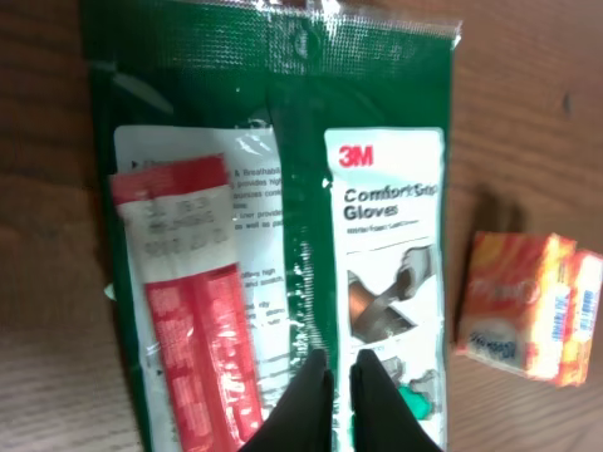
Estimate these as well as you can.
Input: If the robot moves its gripper to the right, does the gripper move toward the red strip at (187, 176)? Write 1 for yes and 0 for no.
Output: 0
Input: In the frame, which way do you look from the red strip at (187, 176) to find the orange box at (511, 333): down or up?
Output: down
Input: Is it left or right that the package at (173, 200) needs to move in order to be horizontally centred in the image?
Output: right
Input: Horizontally in the photo, is the path from the red strip at (187, 176) to the orange box at (511, 333) to the right or to the left?
Output: right
Input: To get the package at (173, 200) onto the orange box at (511, 333), is the required image direction down or up?
Output: down
